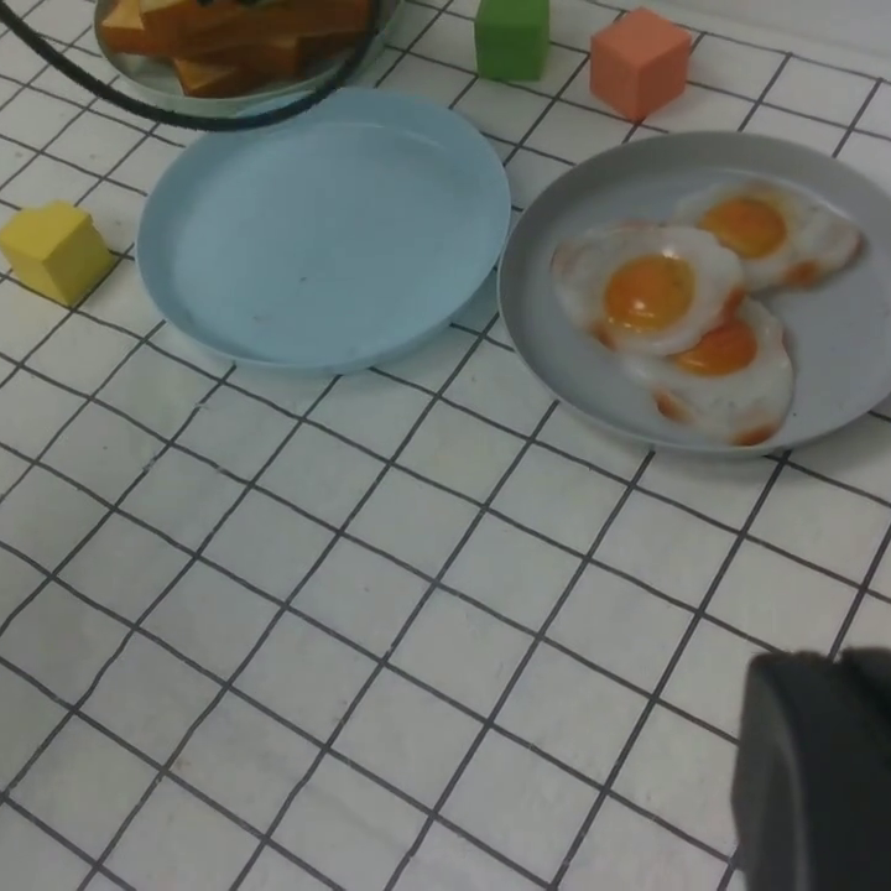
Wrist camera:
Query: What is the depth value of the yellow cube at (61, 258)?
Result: 55 centimeters.
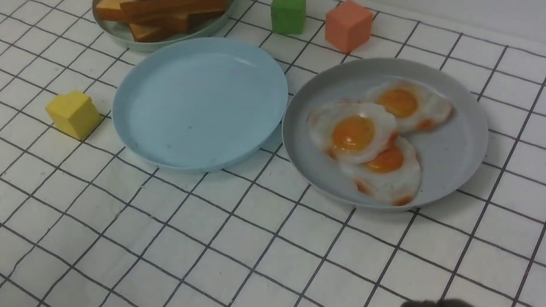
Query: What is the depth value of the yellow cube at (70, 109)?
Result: 55 centimeters.
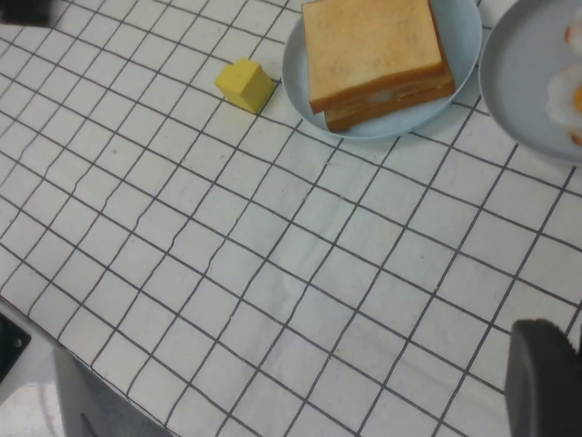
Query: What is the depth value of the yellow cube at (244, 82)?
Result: 52 centimeters.
